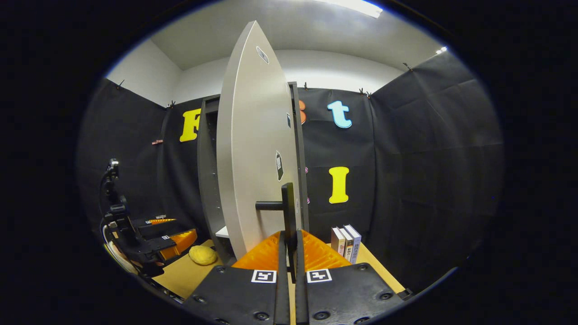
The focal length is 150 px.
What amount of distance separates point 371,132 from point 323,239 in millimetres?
1025

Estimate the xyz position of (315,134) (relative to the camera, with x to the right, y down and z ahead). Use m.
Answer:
(0.174, -0.255, 0.996)

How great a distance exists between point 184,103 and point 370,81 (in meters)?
1.935

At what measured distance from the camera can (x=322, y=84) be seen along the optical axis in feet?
3.644

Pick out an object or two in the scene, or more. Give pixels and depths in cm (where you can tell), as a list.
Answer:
- wall (433, 171)
- cabinet door (253, 149)
- books (348, 243): 50.8 cm

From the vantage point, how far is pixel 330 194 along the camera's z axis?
984 millimetres

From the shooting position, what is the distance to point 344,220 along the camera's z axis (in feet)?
3.196

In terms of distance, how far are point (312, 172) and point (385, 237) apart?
81.1cm

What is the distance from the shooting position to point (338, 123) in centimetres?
100.6

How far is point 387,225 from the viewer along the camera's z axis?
807 mm

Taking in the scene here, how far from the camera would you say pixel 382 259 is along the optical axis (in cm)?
72.9

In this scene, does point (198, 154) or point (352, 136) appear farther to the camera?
point (352, 136)

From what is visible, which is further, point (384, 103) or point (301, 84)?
point (301, 84)

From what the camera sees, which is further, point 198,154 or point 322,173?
point 322,173

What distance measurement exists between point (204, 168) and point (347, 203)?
37.55 inches

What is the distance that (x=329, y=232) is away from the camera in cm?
96.7

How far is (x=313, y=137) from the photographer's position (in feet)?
3.262

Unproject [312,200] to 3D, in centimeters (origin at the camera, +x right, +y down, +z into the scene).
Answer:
(14.9, 27.6, 97.8)
